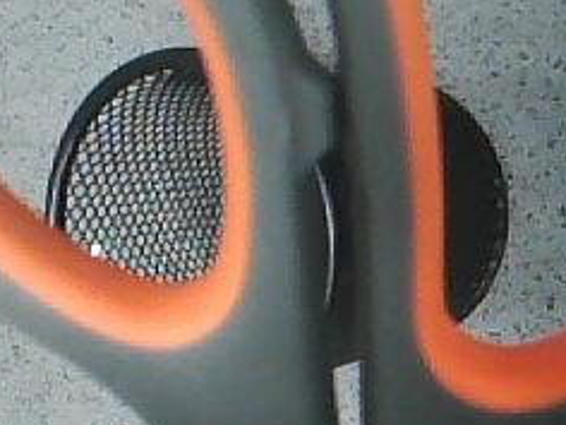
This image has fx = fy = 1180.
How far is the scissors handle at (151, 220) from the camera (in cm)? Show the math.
Actual size ≈ 3.8 cm
Endpoints: (20, 325), (330, 79)
Size in pixels = √((330 - 20)² + (325 - 79)²) = 396 px
Distance from the camera = focal length × actual size / size in pixels = 1180 × 3.8 / 396 = 11.3 cm
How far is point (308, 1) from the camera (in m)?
0.368
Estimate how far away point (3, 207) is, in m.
0.110
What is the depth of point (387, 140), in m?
0.103
